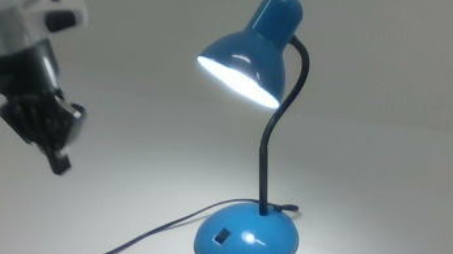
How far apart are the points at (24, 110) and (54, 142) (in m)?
0.05
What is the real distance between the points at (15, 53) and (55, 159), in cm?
15.1
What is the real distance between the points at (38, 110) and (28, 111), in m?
0.03
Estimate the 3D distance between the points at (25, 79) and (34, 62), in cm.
2.1
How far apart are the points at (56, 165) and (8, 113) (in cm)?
8.4
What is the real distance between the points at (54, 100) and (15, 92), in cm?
4.4
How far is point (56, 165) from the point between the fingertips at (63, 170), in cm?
2.1
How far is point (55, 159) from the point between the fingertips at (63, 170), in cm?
2.8
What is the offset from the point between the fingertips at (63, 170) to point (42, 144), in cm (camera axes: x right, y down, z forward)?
-2.0, -3.2, -3.0
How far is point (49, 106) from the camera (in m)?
0.89
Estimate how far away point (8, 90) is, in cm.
87.0
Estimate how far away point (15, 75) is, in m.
0.86
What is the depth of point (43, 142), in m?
0.94
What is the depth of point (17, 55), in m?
0.86
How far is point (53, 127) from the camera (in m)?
0.92
